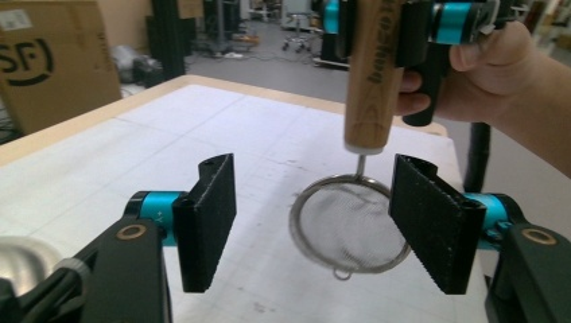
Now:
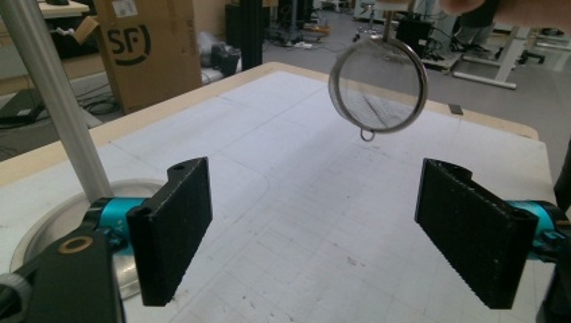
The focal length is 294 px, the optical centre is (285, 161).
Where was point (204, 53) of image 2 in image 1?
[123, 68]
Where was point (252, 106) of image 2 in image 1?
[155, 127]
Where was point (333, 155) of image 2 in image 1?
[245, 175]
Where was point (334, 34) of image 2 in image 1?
[264, 43]
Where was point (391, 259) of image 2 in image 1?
[305, 295]
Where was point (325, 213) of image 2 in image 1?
[231, 248]
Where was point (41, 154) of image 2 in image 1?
out of view
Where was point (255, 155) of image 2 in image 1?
[151, 186]
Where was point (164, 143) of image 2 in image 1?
[32, 183]
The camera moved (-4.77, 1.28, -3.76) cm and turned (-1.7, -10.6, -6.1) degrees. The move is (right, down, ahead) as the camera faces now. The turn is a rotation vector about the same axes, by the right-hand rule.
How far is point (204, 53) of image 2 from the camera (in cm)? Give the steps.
Match in image 1: (123, 68)
Lens distortion: small
Corrected for the turn = (123, 68) rotated by (1.7, 10.6, 6.1) degrees = (197, 53)
Parallax in x = 197 - 204 = -7 px, too small to triangulate
Estimated depth ≈ 240.1 cm
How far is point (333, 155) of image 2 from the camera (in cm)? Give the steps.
Match in image 1: (245, 175)
Lens distortion: small
Corrected for the turn = (245, 175) rotated by (1.7, 10.6, 6.1) degrees = (299, 165)
Parallax in x = 299 - 333 = -34 px
Pixels from centre = 299 - 285 = 14 px
Depth = (focal length * move right - pixels from centre * move ahead) / parallax = (294 * (-4.77) - 14 * (-3.76)) / (-34) = (-1402.38 - (-52.64)) / (-34) = -1349.74 / (-34) = 39.7 cm
